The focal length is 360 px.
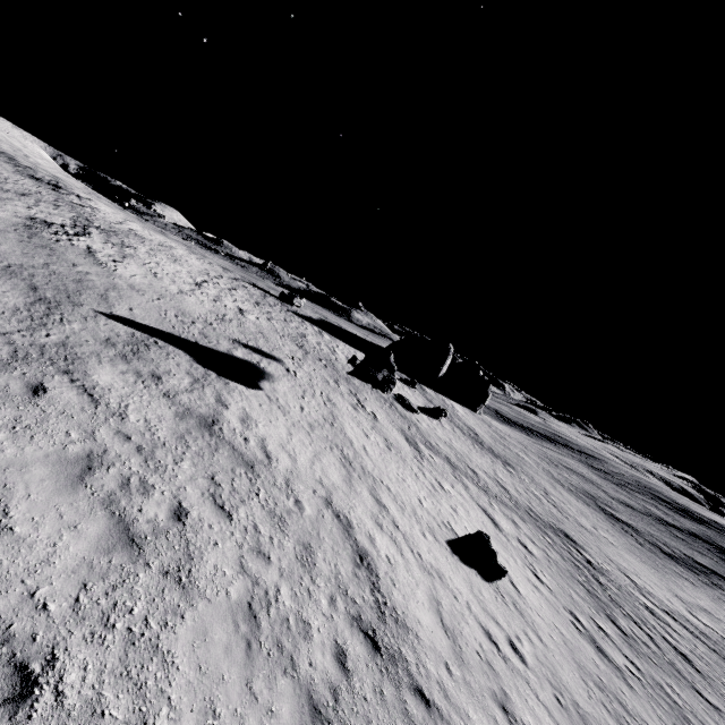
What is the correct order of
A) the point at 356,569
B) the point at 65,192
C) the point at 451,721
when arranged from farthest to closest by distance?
1. the point at 65,192
2. the point at 356,569
3. the point at 451,721

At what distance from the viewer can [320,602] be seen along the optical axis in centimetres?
771

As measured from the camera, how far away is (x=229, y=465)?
9.73m

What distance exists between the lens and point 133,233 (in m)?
25.5

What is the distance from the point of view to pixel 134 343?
12281 millimetres

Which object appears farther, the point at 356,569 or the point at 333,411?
the point at 333,411

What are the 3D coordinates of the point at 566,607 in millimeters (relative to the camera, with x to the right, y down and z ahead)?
(8783, 10534, 15570)

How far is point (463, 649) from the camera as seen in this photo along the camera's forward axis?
30.6 feet

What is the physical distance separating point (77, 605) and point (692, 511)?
89.0 m

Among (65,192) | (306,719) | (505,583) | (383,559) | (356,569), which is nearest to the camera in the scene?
(306,719)

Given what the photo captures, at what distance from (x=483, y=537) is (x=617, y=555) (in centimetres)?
2236

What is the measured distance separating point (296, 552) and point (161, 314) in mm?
12416

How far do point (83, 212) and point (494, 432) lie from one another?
50553 mm

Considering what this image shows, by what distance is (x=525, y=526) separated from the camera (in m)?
22.6

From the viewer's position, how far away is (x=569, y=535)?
2688cm

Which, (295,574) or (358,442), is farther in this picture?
(358,442)

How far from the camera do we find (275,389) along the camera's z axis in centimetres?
1653

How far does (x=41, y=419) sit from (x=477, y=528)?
670 inches

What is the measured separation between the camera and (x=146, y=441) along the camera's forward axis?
8562 millimetres

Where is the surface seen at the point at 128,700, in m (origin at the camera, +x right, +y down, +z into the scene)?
(-2.92, 4.23, 4.53)

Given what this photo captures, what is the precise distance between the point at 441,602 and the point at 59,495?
9.78m

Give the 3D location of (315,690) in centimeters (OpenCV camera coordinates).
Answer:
(-79, 550, 608)
